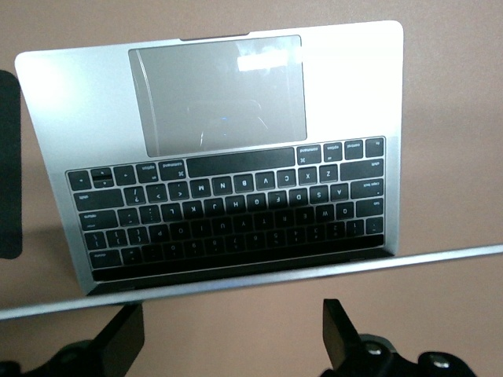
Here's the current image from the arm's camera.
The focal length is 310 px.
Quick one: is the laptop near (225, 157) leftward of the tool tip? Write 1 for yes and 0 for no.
1

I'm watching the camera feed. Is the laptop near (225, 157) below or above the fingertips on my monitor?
above

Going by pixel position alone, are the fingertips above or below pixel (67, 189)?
below

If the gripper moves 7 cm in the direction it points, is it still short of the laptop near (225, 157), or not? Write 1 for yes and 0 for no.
1

